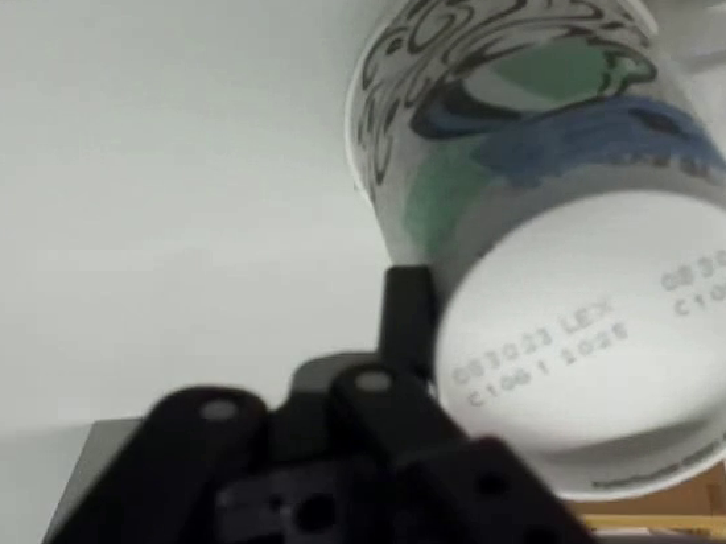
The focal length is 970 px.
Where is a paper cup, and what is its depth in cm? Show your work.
Position in the image: (549, 186)
Endpoints: (440, 295), (713, 144)
Apparent span = √((713 − 440)² + (295 − 144)²) = 312 px
True span ≈ 5.4 cm
Distance = focal length × true span / apparent span = 970 × 5.4 / 312 = 16.8 cm
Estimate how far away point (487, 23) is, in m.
0.209
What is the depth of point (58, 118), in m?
0.306
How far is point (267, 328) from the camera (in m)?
0.356
